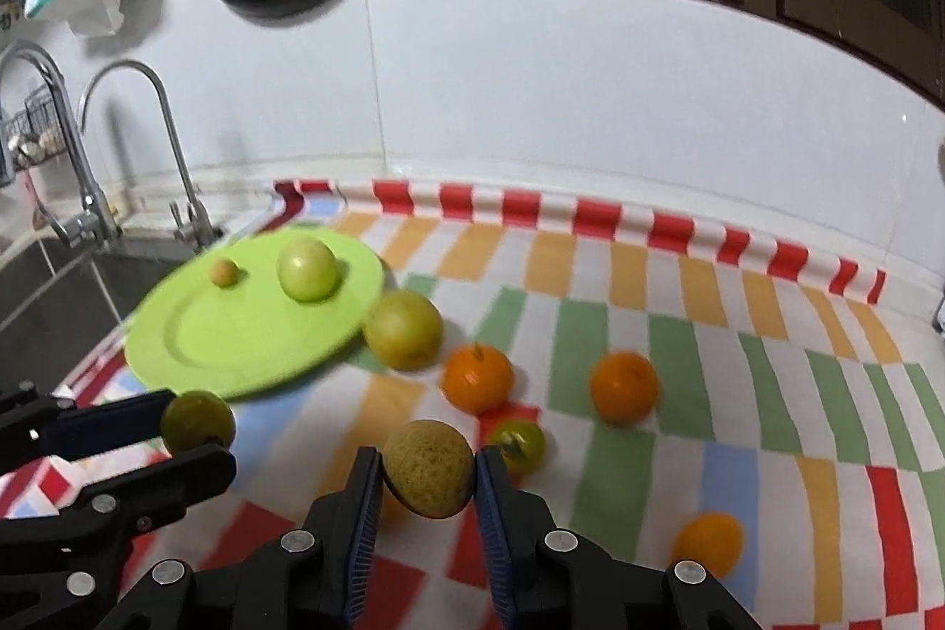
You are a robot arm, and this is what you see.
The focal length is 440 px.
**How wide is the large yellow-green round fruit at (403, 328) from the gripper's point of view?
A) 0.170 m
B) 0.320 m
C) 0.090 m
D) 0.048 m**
D)

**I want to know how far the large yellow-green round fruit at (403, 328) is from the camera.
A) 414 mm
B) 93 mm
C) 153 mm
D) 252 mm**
D)

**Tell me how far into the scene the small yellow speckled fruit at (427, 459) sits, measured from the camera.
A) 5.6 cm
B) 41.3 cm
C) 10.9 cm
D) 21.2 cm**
C)

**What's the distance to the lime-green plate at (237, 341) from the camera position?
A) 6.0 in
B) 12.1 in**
B)

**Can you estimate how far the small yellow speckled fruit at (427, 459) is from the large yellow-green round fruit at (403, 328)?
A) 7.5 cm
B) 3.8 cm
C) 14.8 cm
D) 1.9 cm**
C)

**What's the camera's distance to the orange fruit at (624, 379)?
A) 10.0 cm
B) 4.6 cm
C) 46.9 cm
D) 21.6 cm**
D)

